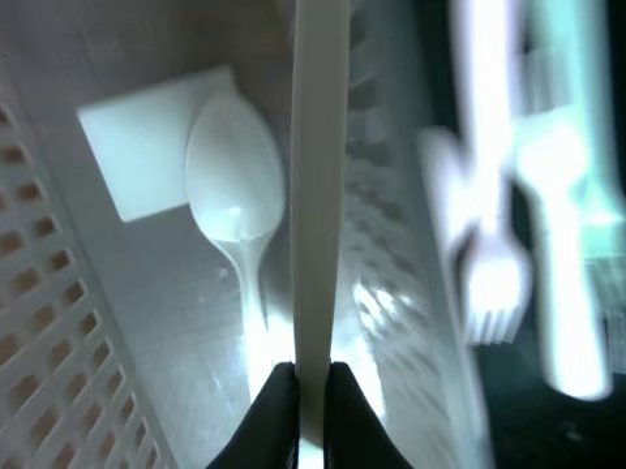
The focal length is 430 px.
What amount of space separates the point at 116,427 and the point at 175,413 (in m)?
0.035

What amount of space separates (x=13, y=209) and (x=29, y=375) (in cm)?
5.4

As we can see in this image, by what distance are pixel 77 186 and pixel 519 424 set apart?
22.9 cm

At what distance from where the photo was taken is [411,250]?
0.588 ft

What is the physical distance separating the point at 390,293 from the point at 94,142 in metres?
0.134

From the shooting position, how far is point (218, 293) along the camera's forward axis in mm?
180

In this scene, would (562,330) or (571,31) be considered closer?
(571,31)

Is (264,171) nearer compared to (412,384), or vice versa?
(264,171)

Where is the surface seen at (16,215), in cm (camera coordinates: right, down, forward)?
(-9.9, -0.6, 13.8)

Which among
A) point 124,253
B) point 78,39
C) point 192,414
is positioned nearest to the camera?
point 78,39

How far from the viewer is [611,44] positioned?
16.3 centimetres

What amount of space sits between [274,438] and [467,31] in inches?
6.22

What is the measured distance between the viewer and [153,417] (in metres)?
0.188

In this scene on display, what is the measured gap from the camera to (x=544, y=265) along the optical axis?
18.7 cm

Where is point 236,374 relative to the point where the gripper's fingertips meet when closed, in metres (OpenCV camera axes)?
(-0.032, 0.029, 0.095)

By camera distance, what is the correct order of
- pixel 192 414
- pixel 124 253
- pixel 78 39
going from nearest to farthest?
pixel 78 39 → pixel 124 253 → pixel 192 414

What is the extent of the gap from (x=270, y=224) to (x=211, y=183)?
29mm

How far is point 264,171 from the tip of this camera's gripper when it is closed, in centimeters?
9.6

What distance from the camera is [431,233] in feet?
0.585

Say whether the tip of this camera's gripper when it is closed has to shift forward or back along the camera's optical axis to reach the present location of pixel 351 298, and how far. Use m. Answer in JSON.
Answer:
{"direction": "forward", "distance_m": 0.088}

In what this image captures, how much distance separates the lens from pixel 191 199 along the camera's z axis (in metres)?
0.168

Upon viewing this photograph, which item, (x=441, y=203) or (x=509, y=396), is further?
(x=509, y=396)

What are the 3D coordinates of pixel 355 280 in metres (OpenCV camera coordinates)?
(0.018, 0.020, 0.181)

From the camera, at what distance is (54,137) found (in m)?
0.158

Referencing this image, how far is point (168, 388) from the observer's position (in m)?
0.189

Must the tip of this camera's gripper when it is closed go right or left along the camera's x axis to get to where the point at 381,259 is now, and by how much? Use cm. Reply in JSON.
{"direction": "right", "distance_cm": 3.1}

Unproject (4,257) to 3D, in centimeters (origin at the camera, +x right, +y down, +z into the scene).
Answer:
(-9.6, 0.7, 12.9)
